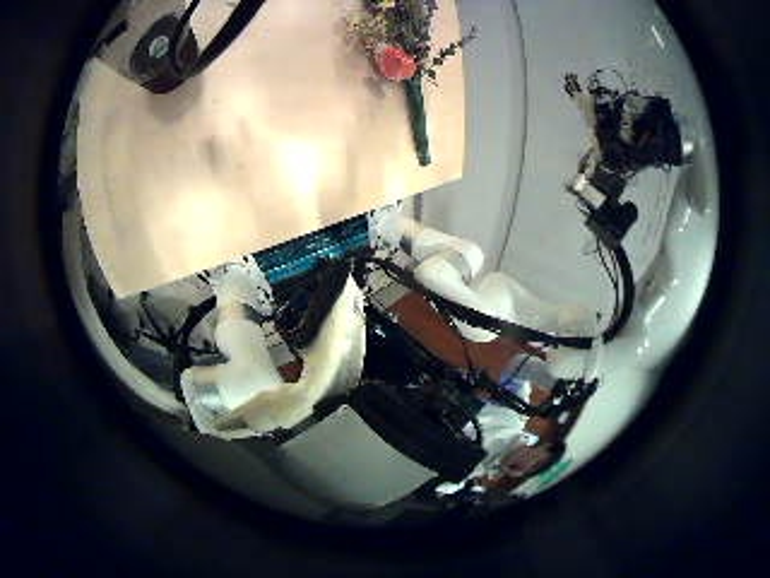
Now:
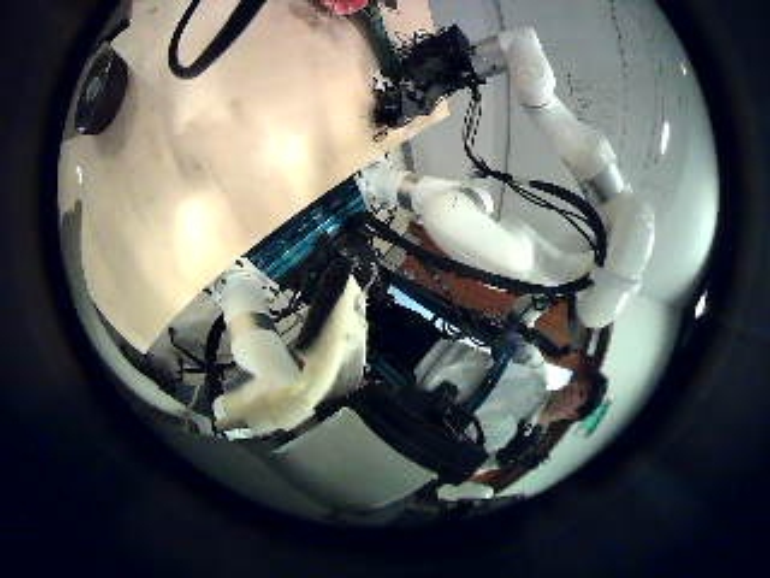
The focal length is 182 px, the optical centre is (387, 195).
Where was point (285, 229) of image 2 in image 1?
[293, 244]
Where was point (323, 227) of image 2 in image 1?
[327, 251]
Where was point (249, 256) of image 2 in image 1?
[255, 255]
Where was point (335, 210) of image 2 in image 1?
[342, 239]
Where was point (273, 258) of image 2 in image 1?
[273, 265]
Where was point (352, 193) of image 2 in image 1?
[360, 228]
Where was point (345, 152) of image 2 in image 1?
[366, 191]
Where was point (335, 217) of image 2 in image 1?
[340, 245]
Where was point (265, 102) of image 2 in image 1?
[312, 133]
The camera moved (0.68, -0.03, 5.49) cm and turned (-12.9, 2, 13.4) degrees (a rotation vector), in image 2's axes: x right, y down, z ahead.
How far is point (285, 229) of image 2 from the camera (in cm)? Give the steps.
Same point in image 1: (293, 244)
Lens distortion: too large to triangulate
Depth: about 38.0 cm
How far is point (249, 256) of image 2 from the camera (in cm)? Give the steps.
Same point in image 1: (255, 255)
Lens distortion: too large to triangulate
Depth: about 32.5 cm
